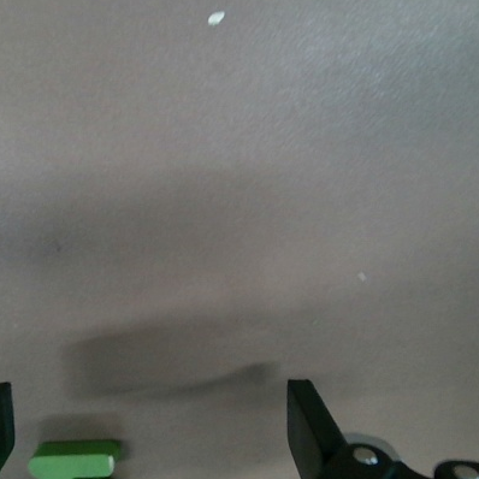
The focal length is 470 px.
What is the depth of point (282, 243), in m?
0.158
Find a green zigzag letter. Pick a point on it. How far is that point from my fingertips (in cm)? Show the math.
Where the fingertips would meet: at (150, 389), depth ≈ 16.4 cm
Green zigzag letter: at (59, 463), depth ≈ 16.8 cm
Ahead = object depth - fingertip depth = 16.8 - 16.4 = 0.4 cm
Right of the fingertips ≈ -3.3 cm
Down from the fingertips ≈ 2.9 cm
Total distance = sqrt(ahead^2 + right^2 + down^2) = sqrt(0.4^2 + (-3.3)^2 + 2.9^2) = 4.4 cm
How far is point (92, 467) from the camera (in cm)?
16.7
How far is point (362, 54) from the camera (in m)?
0.148
